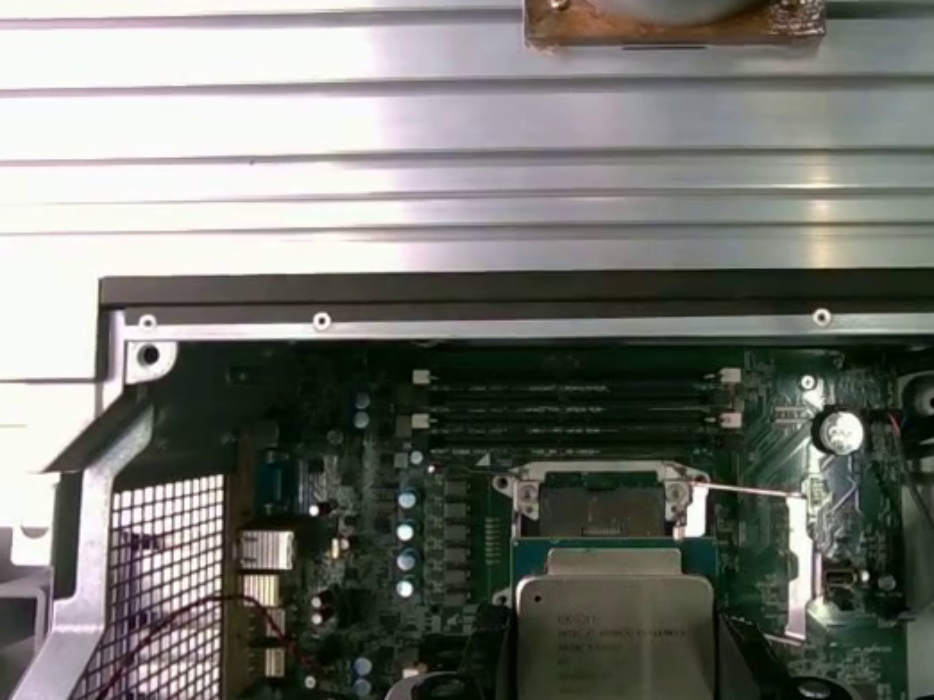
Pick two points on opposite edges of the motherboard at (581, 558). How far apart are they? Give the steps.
True span ≈ 30.3 cm
Edges: (240, 558), (902, 558)
Apparent span = 902 − 240 = 662 px
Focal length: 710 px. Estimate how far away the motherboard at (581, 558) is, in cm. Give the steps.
Distance from the camera = focal length × true span ÷ apparent span = 710 × 30.3 ÷ 662 = 32.5 cm
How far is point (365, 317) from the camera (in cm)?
19.6
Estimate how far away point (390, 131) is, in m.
0.375
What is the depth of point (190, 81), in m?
0.380
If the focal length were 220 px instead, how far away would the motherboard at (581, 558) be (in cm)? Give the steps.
Distance from the camera = focal length × true span ÷ apparent span = 220 × 30.3 ÷ 662 = 10.1 cm
